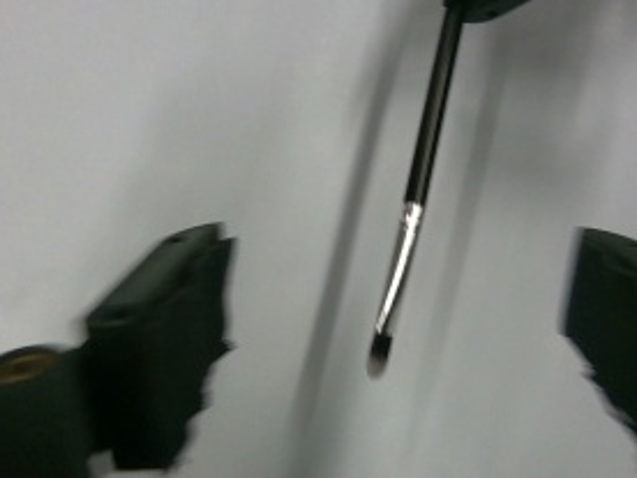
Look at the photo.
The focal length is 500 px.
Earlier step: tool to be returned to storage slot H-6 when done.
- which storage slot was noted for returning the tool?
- slot H-6
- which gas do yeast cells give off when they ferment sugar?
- carbon dioxide
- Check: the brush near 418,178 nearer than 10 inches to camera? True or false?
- true
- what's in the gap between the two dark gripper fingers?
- The tip of a thin brush is between the two fingers.
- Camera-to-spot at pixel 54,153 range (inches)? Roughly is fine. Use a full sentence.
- From the viewpoint of this photo, the spot at pixel 54,153 is 9 inches away.
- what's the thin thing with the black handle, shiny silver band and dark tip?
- a small brush
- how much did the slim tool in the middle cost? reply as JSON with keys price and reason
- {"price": null, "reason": "can't tell the price from a photo"}
